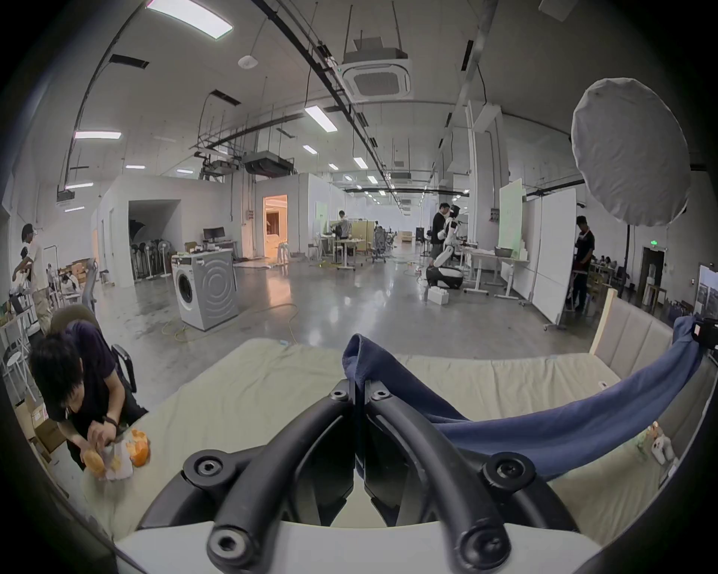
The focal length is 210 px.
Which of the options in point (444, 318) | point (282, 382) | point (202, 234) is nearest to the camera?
point (282, 382)

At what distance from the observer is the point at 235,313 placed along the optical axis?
7.638 ft

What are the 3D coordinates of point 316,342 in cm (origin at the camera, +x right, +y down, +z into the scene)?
(-40.2, 51.6, 195.4)

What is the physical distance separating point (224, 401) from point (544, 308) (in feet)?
11.748

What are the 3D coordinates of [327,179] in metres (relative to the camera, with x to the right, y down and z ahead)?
(-1.149, -3.869, 6.905)

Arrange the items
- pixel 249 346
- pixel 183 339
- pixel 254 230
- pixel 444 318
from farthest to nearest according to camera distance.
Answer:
pixel 254 230, pixel 444 318, pixel 183 339, pixel 249 346

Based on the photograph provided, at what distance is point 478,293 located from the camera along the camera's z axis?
3502 millimetres

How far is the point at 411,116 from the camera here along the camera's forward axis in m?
4.873

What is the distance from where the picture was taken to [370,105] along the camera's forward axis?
4.700m

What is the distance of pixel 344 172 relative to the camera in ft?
22.508

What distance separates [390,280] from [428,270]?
2.725 ft

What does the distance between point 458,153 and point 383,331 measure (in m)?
6.396

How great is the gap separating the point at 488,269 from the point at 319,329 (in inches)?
177.99

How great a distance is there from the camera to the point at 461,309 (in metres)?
2.755

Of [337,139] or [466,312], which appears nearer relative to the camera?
[466,312]

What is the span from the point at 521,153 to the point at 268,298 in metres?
7.599

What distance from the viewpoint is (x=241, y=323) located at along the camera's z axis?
2.260 meters

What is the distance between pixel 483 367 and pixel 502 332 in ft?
5.544

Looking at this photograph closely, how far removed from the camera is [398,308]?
2887mm

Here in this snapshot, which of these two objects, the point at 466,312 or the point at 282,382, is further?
the point at 466,312

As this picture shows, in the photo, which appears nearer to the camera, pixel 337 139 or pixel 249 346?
pixel 249 346

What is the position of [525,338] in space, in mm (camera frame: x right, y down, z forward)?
(1863, 562, 1869)

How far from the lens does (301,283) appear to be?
13.212ft
